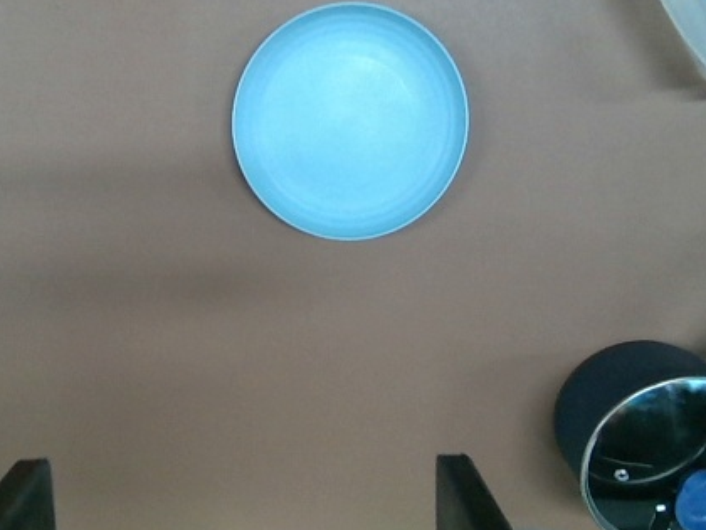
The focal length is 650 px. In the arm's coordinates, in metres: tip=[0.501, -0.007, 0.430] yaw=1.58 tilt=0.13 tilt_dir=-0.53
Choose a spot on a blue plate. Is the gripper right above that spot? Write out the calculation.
Blue plate: at (350, 106)
Going straight down, the gripper lands at: (305, 184)
Error right in the picture ~ 0.040 m
Error up in the picture ~ 0.069 m
Picture right, in the arm's axes = (cos(yaw), sin(yaw)) = (cos(1.58), sin(1.58)) = (-0.009, 1.000)
Picture up, in the arm's axes = (-sin(yaw), cos(yaw)) = (-1.000, -0.009)
Move = error right * picture right + error up * picture up = 0.040 * (-0.009, 1.000) + 0.069 * (-1.000, -0.009) = (-0.069, 0.039) m
Goal = tip + move = (0.501, -0.007) + (-0.069, 0.039) = (0.432, 0.032) m
Distance to move = sqrt((-0.069)**2 + 0.039**2) = 0.079 m
Lined up (within 0.02 m)? 0.079 >= 0.02, so no
